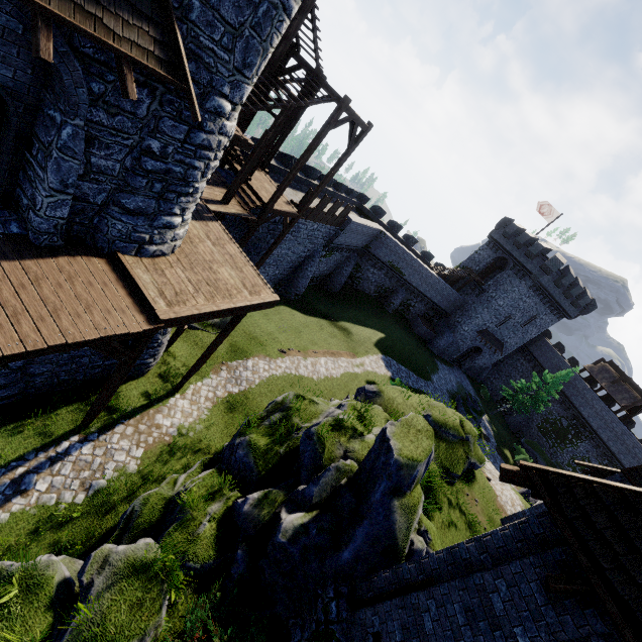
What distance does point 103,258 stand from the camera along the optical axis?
8.25m

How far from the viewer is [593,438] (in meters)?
37.2

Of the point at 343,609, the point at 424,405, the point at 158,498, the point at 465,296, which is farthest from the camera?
the point at 465,296

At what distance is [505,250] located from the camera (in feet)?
133

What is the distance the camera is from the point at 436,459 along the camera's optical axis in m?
14.9

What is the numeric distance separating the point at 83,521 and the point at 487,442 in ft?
114

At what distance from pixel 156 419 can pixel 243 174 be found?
10703mm

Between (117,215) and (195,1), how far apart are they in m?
4.75

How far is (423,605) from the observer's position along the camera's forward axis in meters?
6.29

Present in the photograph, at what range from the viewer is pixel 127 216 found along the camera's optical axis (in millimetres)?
8202

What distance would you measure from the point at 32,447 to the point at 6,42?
9945 mm

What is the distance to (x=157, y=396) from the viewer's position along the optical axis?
13.1 metres

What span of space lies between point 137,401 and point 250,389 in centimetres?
532

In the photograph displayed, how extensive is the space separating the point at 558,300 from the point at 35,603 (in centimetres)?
4743

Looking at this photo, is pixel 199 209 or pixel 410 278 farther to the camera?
pixel 410 278

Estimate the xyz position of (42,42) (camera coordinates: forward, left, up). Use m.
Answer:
(4.34, 3.73, 3.73)

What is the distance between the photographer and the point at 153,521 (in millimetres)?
8588

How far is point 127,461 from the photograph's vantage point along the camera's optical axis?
10675 millimetres

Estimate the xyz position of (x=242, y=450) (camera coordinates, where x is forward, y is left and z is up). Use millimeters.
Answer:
(10333, 2505, -4149)

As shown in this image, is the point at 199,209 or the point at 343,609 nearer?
the point at 343,609

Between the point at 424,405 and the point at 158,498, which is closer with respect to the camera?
the point at 158,498

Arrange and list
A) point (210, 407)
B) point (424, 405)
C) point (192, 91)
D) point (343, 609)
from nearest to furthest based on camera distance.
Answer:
1. point (192, 91)
2. point (343, 609)
3. point (210, 407)
4. point (424, 405)

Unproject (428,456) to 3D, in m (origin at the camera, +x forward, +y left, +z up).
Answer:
(9.23, -3.08, -3.88)
